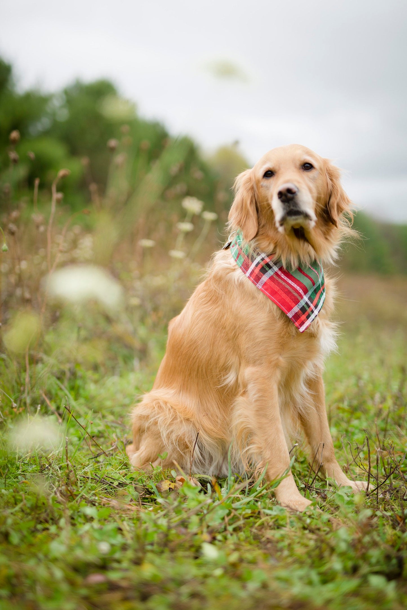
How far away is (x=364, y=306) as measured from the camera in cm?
815

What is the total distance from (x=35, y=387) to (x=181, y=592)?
188 centimetres

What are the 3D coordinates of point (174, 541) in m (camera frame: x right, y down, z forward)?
(-0.10, 0.82, 1.45)

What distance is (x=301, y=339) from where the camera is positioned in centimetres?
206

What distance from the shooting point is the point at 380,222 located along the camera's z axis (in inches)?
344

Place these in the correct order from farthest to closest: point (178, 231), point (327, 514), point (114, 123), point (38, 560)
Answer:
point (114, 123)
point (178, 231)
point (327, 514)
point (38, 560)

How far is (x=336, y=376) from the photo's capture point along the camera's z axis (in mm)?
3824

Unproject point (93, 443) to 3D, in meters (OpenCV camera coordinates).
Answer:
(-0.67, 0.84, 2.54)

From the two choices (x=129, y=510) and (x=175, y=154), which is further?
(x=175, y=154)

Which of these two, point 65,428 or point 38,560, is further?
point 65,428

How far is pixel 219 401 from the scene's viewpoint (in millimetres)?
2223

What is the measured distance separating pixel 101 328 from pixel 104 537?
2865 mm

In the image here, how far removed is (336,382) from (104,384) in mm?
1980

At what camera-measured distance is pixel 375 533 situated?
1.57 meters

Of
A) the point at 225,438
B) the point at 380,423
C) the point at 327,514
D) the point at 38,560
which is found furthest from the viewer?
the point at 380,423

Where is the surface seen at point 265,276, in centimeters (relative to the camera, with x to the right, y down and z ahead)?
(30, -14, 205)

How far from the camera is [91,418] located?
2.81 metres

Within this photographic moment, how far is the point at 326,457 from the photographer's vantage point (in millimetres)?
2209

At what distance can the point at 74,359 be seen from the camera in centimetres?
339

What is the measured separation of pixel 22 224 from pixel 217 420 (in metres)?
2.42

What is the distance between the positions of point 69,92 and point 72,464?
12.0 metres

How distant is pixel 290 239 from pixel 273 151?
46 cm

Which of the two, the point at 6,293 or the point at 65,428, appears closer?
the point at 65,428
